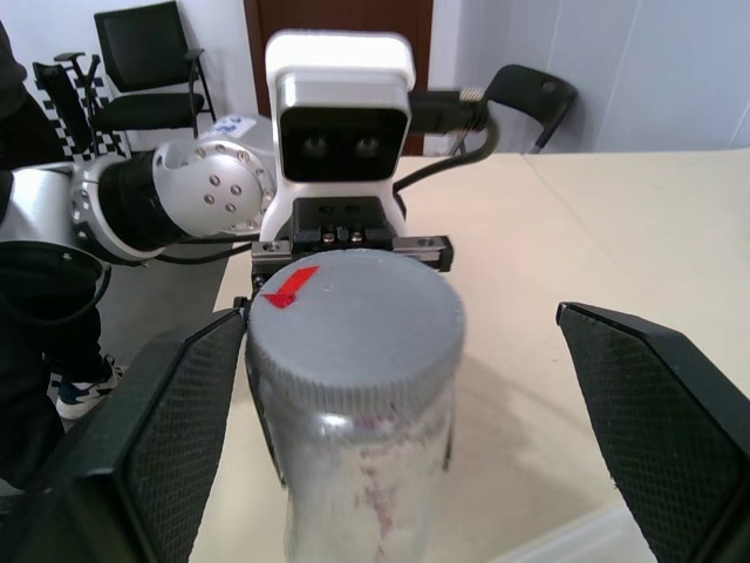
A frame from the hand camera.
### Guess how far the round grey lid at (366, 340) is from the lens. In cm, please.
9.2 cm.

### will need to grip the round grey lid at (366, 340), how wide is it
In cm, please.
4.5 cm.

